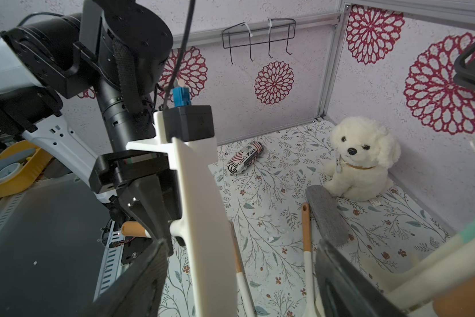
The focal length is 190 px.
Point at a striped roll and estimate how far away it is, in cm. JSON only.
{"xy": [245, 156], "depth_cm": 67.0}
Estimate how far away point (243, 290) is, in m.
0.417
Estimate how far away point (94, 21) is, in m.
0.164
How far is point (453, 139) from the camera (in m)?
0.463
